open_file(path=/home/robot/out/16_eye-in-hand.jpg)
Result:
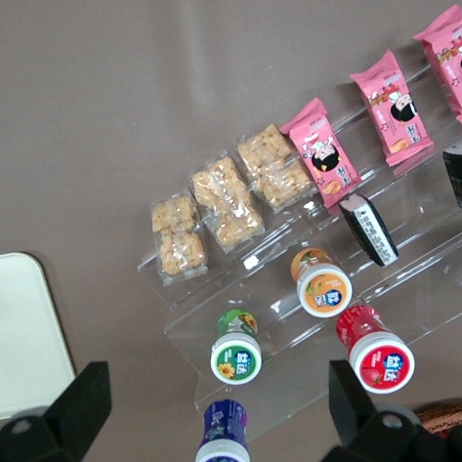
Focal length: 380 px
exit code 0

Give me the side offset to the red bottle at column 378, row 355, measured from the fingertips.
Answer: Right: 5.0 inches.
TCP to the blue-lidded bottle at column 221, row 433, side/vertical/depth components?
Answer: Left: 0.7 inches, then down: 7.0 inches, then forward: 8.2 inches.
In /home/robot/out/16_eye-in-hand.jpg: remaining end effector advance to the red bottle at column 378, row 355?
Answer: 6.8 inches.
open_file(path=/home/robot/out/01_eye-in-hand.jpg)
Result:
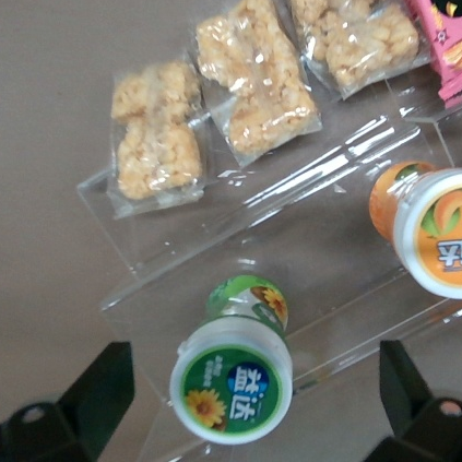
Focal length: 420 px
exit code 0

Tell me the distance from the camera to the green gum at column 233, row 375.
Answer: 7.2 inches.
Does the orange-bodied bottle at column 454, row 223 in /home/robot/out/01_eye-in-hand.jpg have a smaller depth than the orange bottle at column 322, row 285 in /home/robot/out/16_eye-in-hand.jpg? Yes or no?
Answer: Yes.
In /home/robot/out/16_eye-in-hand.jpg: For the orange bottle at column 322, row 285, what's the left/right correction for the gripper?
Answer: Right: 3.4 inches.
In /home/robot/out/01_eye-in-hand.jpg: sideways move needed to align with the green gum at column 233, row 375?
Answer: Left: 0.5 inches.
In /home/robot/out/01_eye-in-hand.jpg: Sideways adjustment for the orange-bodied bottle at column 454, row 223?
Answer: Right: 3.1 inches.
